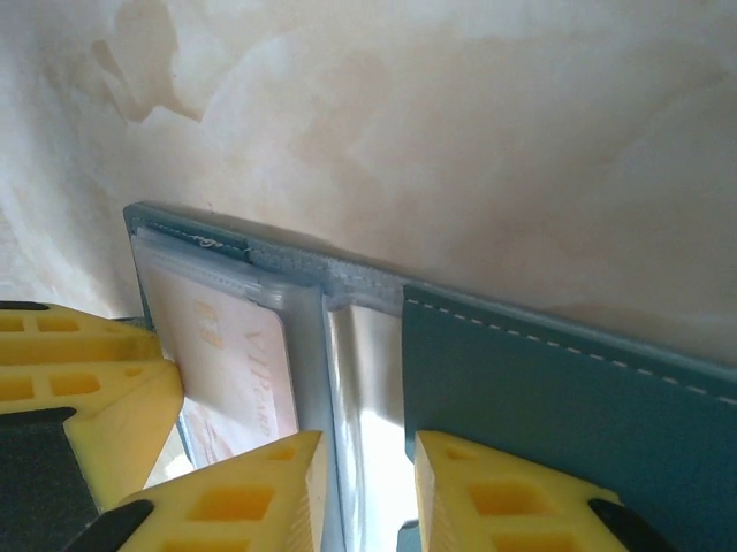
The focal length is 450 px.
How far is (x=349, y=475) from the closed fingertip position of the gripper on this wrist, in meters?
0.022

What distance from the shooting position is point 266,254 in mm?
100

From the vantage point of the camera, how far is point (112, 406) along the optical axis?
10.1cm

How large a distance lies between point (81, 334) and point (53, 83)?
8.0cm

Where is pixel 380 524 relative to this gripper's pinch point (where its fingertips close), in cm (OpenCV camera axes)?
(0.2, 2.7, 2.2)

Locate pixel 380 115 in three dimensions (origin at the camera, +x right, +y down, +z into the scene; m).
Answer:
(0.002, -0.027, 0.074)

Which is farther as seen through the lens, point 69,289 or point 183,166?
point 69,289

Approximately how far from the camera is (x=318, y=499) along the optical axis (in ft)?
0.267

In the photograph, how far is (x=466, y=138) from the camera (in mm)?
66

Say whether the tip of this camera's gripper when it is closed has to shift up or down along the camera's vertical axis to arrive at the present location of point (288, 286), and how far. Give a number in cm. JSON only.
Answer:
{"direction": "up", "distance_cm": 3.4}

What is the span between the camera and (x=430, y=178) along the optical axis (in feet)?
0.238

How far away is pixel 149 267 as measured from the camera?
119mm

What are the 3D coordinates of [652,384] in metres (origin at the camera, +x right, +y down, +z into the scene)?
(0.037, 0.013, 0.058)

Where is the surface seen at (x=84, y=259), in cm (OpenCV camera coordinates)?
(-11.3, -0.9, 17.9)

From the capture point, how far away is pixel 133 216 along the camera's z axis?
133 mm

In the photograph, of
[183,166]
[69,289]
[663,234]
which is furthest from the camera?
[69,289]

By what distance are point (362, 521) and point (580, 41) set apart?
0.382ft

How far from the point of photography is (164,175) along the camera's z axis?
120 millimetres

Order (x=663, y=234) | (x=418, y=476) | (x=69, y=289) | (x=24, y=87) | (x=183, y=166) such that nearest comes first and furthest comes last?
(x=663, y=234) → (x=418, y=476) → (x=183, y=166) → (x=24, y=87) → (x=69, y=289)

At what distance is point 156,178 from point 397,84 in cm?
8.2

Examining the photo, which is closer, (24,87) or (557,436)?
(557,436)

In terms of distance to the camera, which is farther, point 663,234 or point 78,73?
point 78,73

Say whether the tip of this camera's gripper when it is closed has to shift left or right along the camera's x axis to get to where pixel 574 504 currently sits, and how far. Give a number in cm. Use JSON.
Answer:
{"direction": "right", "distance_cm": 2.8}

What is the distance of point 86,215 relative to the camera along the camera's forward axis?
161 mm

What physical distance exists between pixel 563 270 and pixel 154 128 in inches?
4.09

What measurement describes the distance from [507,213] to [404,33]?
0.100ft

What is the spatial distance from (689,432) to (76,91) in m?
0.166
